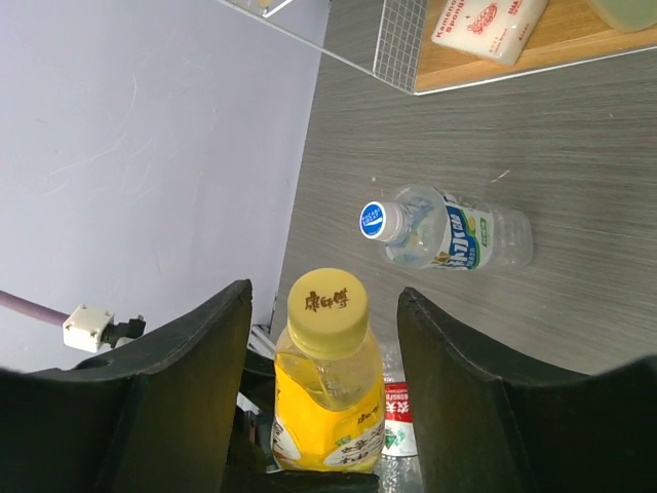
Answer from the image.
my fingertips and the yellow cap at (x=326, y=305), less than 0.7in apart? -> Yes
